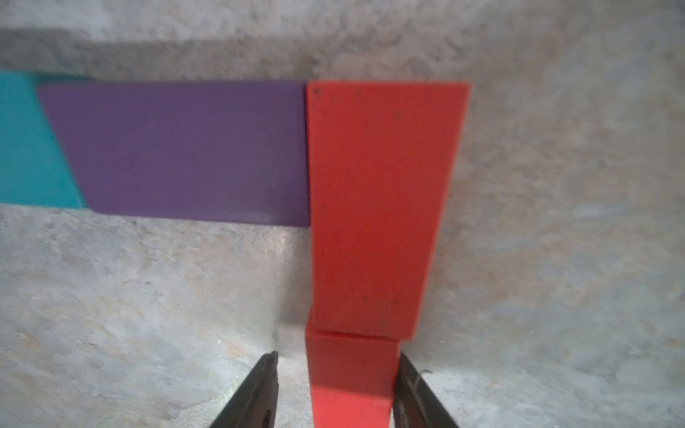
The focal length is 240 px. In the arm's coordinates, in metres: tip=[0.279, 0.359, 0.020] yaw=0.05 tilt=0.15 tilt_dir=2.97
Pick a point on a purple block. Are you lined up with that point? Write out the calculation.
Purple block: pixel (185, 151)
Where the gripper would land: (334, 361)
Gap right in the picture ~ -0.031 m
Gap up in the picture ~ 0.077 m
Picture right, in the arm's axes = (cos(yaw), sin(yaw)) = (cos(0.05), sin(0.05)) = (0.999, 0.050)
Picture up, in the arm's axes = (-sin(yaw), cos(yaw)) = (-0.050, 0.999)
Move = gap right * picture right + gap up * picture up = -0.031 * (0.999, 0.050) + 0.077 * (-0.050, 0.999) = (-0.035, 0.075) m
New position = tip + move = (0.279, 0.359) + (-0.035, 0.075) = (0.244, 0.434) m
Length of the move = sqrt((-0.035)**2 + 0.075**2) = 0.083 m
Lined up (within 0.02 m)? 0.083 >= 0.02, so no
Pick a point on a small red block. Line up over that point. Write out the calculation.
Small red block: pixel (352, 367)
Where the gripper would land: (334, 361)
Gap right in the picture ~ 0.008 m
Gap up in the picture ~ 0.013 m (measured parallel to the ground, though from here the point appears below the landing spot)
Picture right, in the arm's axes = (cos(yaw), sin(yaw)) = (cos(0.05), sin(0.05)) = (0.999, 0.050)
Picture up, in the arm's axes = (-sin(yaw), cos(yaw)) = (-0.050, 0.999)
Move = gap right * picture right + gap up * picture up = 0.008 * (0.999, 0.050) + 0.013 * (-0.050, 0.999) = (0.007, 0.013) m
New position = tip + move = (0.279, 0.359) + (0.007, 0.013) = (0.286, 0.372) m
Length of the move = sqrt(0.007**2 + 0.013**2) = 0.015 m
Lined up before moving (within 0.02 m)? 0.015 < 0.02, so yes
